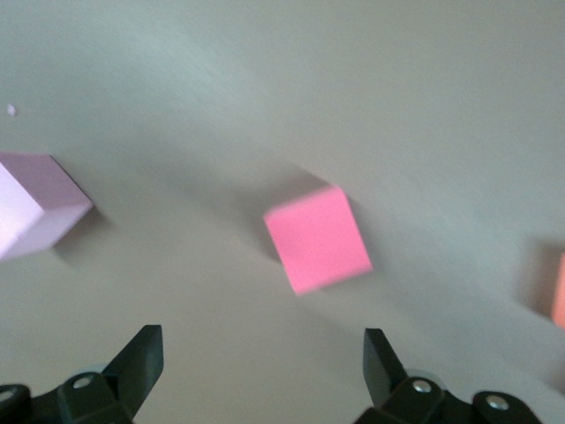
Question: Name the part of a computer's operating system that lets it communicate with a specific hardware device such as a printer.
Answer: A device driver

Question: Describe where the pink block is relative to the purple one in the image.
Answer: The pink block is to the right of the purple one.

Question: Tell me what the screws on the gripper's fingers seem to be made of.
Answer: They seem to be made of shiny metal.

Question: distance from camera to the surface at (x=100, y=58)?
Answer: Estimated at 29.4 cm.

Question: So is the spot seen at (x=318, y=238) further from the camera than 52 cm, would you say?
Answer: no

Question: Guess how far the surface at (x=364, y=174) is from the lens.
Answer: 29.7 cm, roughly.

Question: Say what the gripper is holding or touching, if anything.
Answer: Nothing

